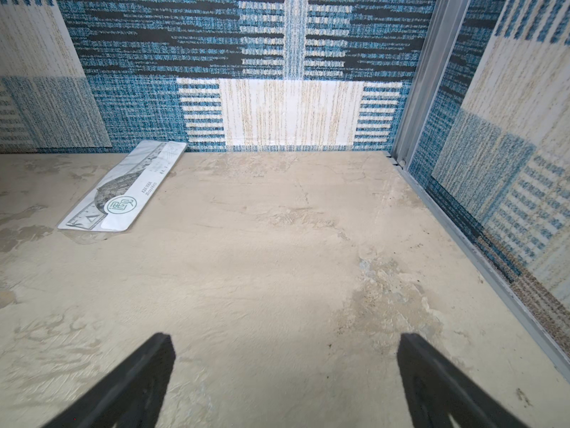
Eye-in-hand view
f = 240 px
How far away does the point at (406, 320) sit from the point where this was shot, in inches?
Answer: 9
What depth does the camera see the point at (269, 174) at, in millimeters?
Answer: 387
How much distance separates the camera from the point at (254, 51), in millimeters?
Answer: 389
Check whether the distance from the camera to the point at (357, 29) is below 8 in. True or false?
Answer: false
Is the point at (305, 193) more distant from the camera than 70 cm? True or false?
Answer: false
